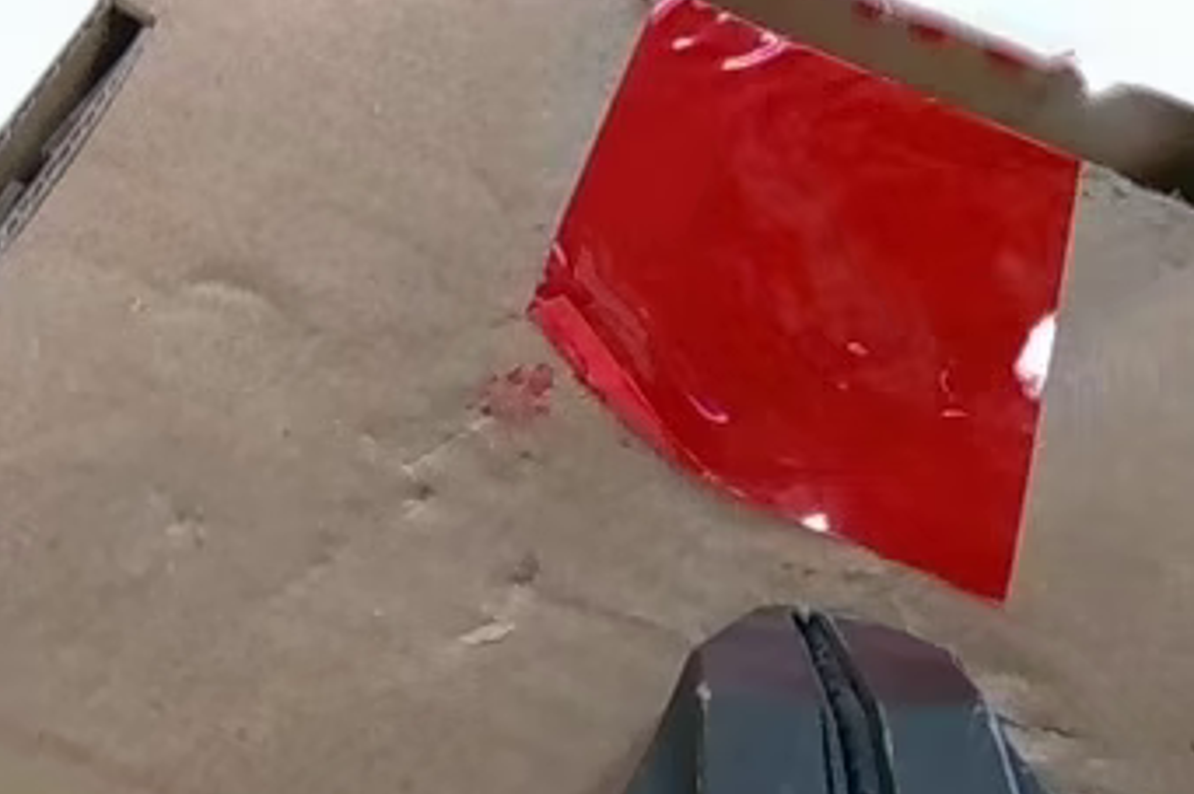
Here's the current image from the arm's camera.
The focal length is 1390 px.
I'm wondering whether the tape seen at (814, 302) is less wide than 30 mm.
no
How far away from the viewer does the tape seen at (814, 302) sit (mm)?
around 119 mm
